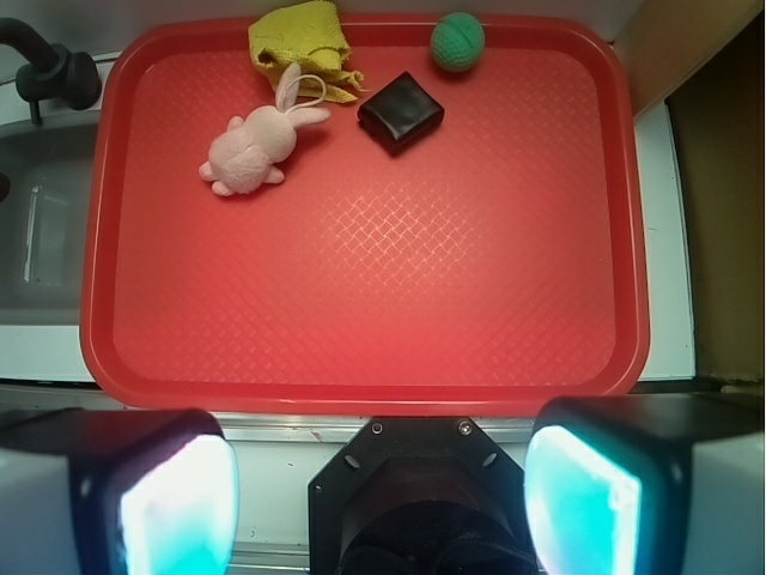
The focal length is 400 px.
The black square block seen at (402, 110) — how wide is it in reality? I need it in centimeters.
5.0 centimeters wide.
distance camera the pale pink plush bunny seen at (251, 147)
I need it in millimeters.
The pale pink plush bunny seen at (251, 147) sits about 270 millimeters away.
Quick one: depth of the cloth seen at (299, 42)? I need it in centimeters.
It's roughly 28.0 centimeters from the lens.
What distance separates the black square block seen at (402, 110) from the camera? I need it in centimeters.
Estimated at 28.4 centimeters.
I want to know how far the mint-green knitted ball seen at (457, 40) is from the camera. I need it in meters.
I'd say 0.278 meters.
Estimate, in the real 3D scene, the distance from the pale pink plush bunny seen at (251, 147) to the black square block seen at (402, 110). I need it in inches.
It comes to 4.4 inches.
